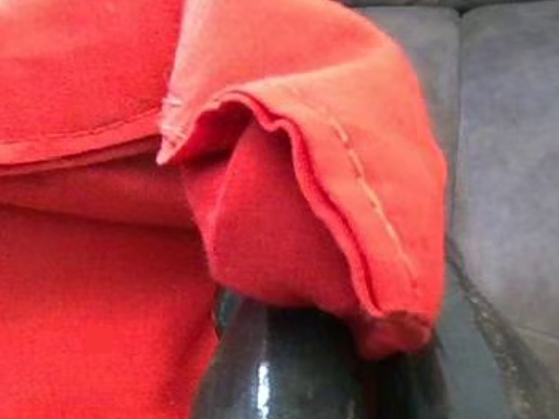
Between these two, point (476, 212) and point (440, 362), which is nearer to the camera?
point (440, 362)

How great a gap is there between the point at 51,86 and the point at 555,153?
0.52 meters

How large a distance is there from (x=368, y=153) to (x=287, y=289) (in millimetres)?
15

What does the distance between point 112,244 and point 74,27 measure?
0.03 metres

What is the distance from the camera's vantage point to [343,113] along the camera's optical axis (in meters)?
0.06

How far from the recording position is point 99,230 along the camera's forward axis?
0.10 metres

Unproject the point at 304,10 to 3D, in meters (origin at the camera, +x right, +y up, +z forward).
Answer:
(0.003, 0.025, 0.083)

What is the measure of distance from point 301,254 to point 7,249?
0.206 ft

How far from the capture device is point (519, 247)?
0.49 meters

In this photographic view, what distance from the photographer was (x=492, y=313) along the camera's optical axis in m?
0.07

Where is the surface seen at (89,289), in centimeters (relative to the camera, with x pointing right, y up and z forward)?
(-3.1, -1.3, 10.2)

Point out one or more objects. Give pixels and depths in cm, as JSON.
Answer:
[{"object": "pillow", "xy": [298, 199], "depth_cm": 5.8}]

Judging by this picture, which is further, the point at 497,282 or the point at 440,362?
the point at 497,282

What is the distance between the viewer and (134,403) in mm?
95

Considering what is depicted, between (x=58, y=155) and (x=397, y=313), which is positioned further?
(x=58, y=155)

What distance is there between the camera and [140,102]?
3.64 inches

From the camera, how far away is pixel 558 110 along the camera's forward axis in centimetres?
57.7

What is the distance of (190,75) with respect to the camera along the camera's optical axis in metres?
0.08
